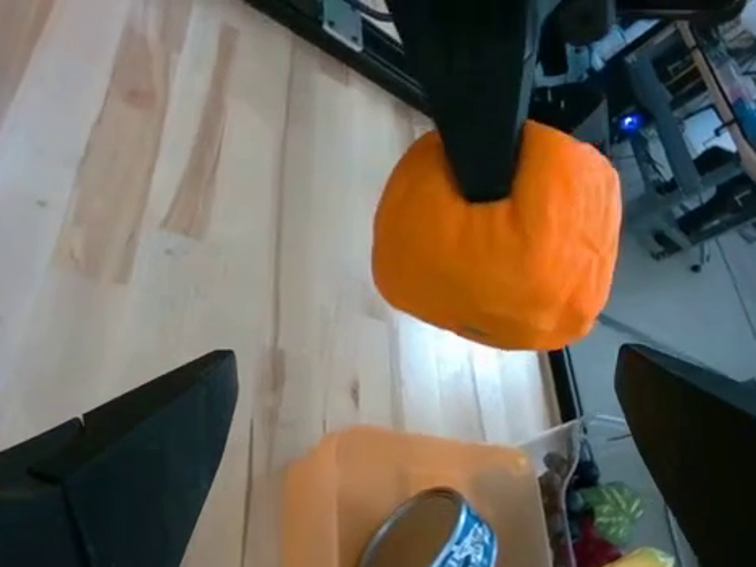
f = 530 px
Seen from the hand camera, aiming at the fruit at pixel 498,243 calls for a shift up.
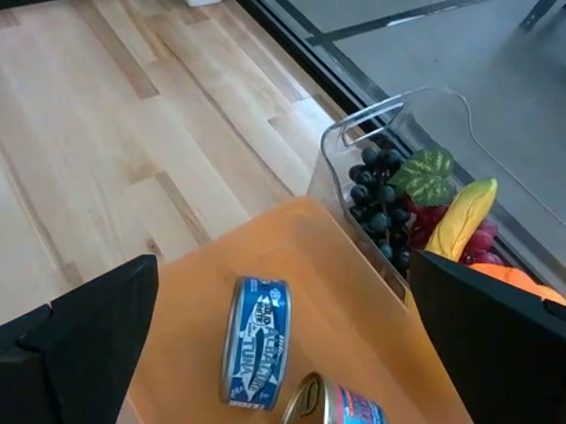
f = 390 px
Seen from the hand camera, aiming at the blue tin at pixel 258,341 calls for a shift down.
